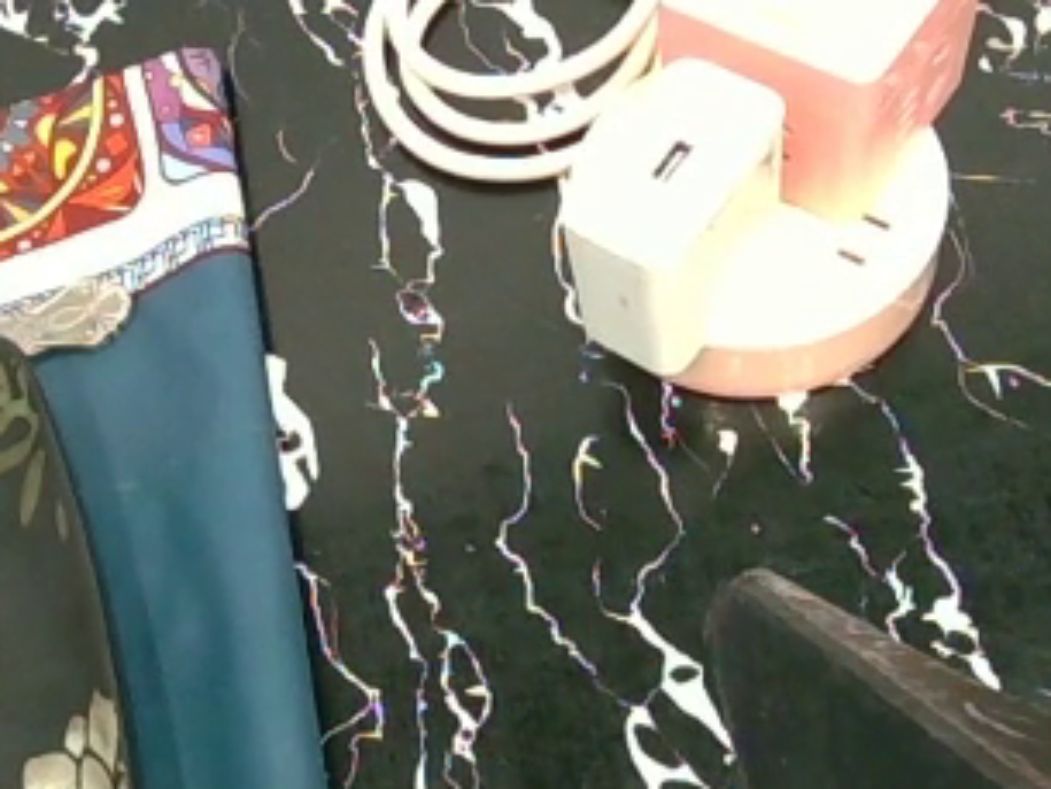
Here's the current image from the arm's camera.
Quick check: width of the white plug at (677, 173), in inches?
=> 1.6 in.
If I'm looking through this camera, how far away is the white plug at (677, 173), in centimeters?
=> 30.6 cm.
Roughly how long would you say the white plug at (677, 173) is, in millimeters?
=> 72 mm.
